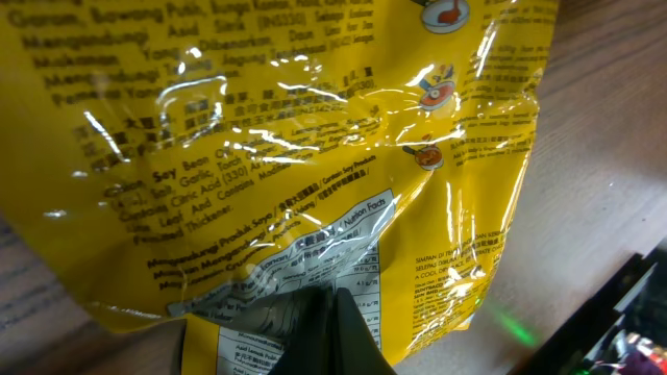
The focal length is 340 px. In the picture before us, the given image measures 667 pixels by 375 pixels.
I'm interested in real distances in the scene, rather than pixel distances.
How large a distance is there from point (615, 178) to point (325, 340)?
0.261m

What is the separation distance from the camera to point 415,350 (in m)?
0.115

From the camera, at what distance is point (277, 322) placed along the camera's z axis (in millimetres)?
83

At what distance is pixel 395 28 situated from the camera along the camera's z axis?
66mm

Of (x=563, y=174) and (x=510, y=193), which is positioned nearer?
(x=510, y=193)

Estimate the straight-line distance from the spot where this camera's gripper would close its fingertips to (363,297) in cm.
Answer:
1.0

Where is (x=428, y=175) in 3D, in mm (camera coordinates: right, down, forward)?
(25, -3, 88)

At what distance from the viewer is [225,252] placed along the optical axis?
0.213ft

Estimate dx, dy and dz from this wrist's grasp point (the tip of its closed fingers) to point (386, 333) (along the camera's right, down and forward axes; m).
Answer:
(0.017, 0.011, 0.008)

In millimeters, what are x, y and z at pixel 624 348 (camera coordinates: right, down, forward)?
(338, 187, 390)

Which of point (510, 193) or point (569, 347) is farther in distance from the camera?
point (569, 347)

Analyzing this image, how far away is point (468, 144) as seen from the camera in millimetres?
91

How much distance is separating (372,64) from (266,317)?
6.2 cm

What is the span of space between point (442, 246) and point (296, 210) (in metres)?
0.049

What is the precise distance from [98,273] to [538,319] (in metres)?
0.329

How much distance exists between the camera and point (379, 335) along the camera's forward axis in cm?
10.3

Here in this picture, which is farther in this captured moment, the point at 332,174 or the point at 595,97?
the point at 595,97

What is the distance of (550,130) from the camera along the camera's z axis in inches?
5.97

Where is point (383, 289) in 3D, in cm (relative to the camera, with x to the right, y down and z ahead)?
(1.4, 2.9, 9.7)

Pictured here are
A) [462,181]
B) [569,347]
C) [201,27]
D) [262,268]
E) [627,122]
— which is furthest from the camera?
[569,347]

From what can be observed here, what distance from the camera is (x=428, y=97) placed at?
7.7 centimetres

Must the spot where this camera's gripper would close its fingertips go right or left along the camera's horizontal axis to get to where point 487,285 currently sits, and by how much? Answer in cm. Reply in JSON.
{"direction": "right", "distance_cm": 5.6}

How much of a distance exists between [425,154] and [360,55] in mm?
32

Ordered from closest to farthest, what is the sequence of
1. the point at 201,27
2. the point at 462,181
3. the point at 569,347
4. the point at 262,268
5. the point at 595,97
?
1. the point at 201,27
2. the point at 262,268
3. the point at 462,181
4. the point at 595,97
5. the point at 569,347

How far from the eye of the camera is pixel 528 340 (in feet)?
0.986

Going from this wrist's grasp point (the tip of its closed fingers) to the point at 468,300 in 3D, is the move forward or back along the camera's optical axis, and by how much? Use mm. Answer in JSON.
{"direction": "forward", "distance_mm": 21}

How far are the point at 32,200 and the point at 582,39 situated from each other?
0.178 m
